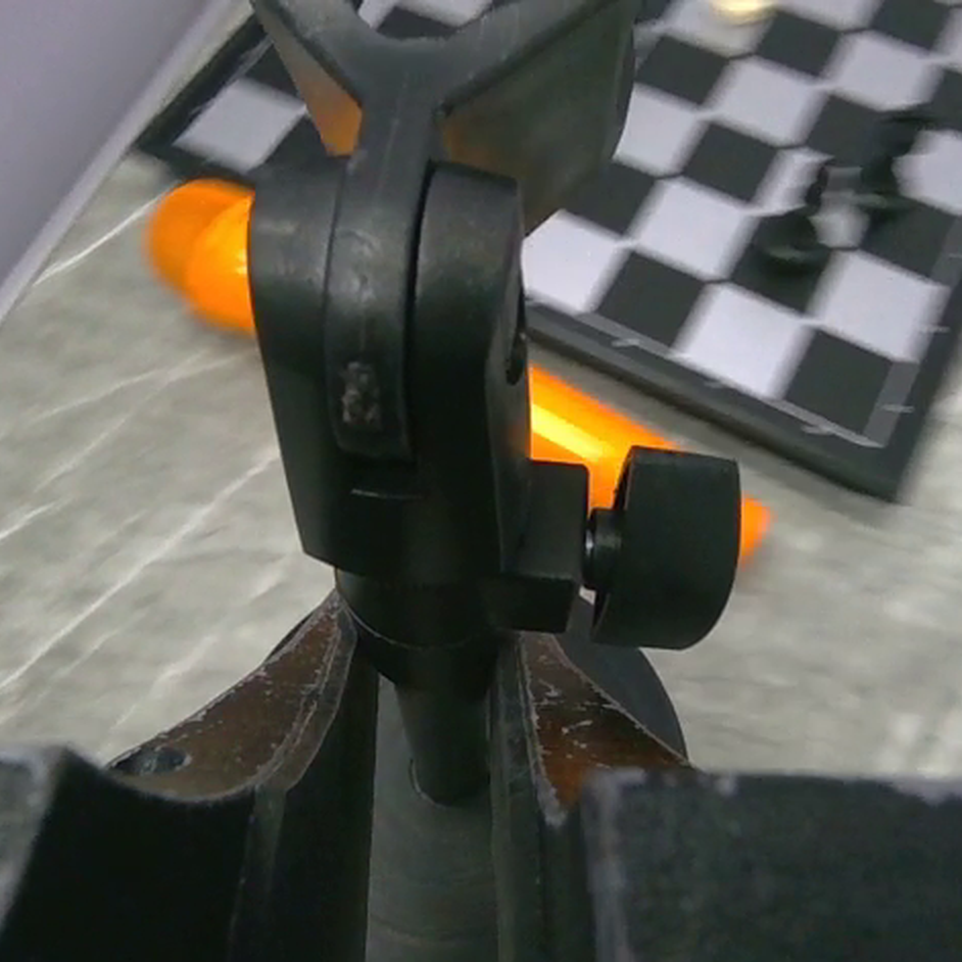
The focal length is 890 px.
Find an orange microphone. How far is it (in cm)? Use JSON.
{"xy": [199, 225], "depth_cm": 30.4}
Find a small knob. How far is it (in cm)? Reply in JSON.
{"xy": [660, 542], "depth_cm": 10.8}
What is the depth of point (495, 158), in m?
0.096
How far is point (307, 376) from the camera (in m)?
0.080
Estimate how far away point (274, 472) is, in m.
0.316
